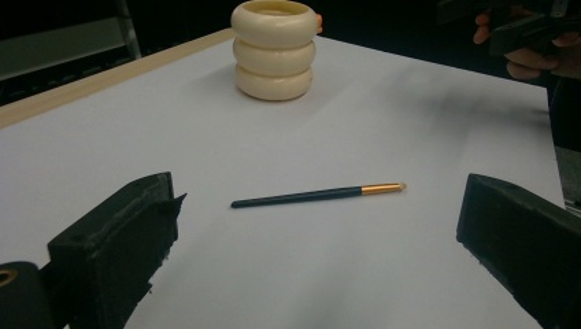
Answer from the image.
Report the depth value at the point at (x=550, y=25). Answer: 252 mm.
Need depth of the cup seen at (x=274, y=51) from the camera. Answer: 332 mm.
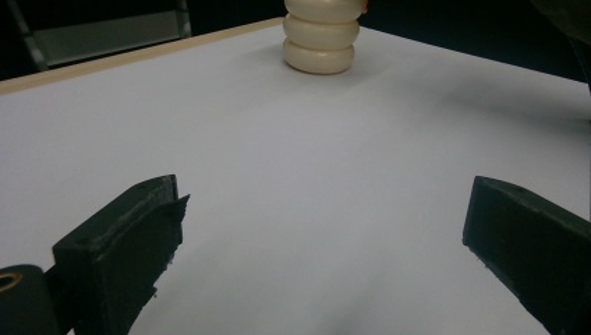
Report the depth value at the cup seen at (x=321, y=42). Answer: 379 mm.
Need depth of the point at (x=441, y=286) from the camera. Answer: 185 mm.
